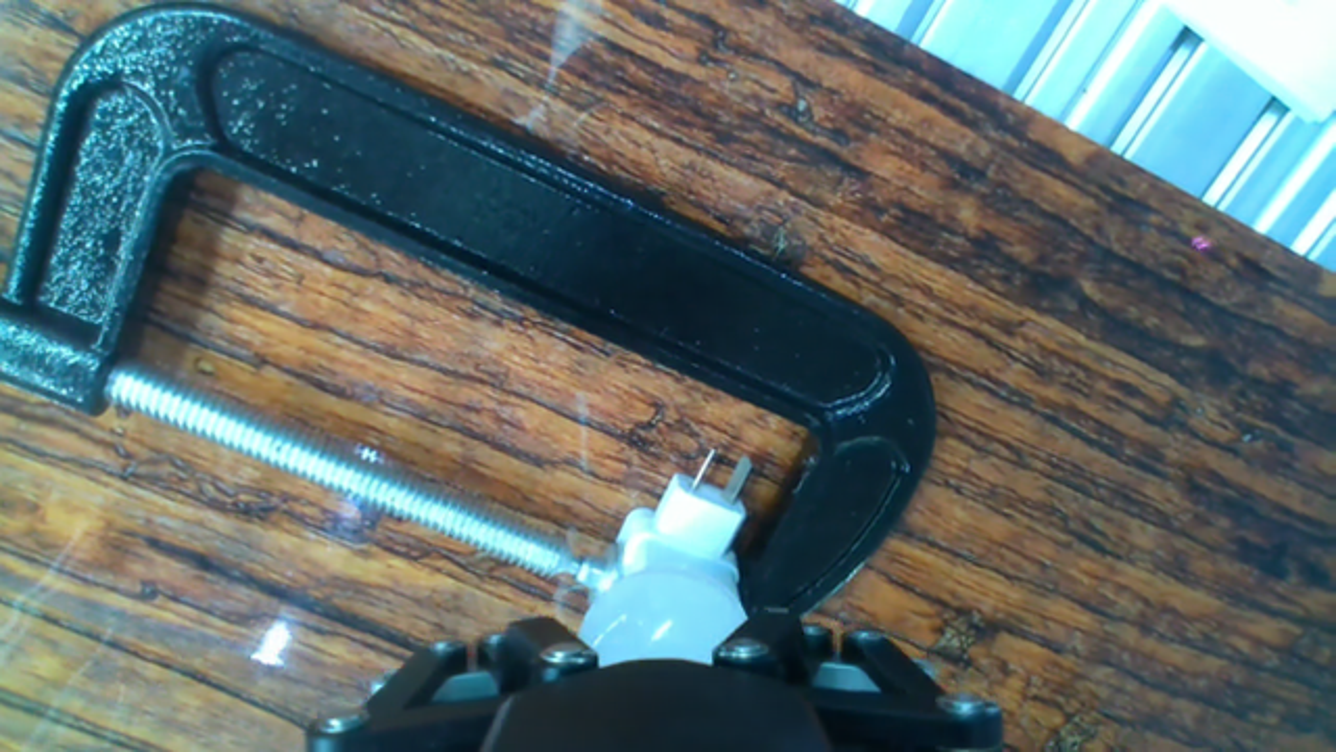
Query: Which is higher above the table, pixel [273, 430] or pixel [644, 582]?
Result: Pixel [644, 582] is higher.
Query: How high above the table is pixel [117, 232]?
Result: It's 1.6 cm up.
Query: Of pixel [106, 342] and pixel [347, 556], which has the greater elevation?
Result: Pixel [106, 342] is higher.
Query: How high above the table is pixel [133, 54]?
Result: It's 1.5 cm up.
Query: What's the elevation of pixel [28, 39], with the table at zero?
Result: It's 0.0 cm up.
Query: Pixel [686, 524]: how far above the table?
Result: It's 1.8 cm up.
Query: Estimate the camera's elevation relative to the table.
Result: The camera is at 30.3 cm.
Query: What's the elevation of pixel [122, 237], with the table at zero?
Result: It's 1.7 cm up.
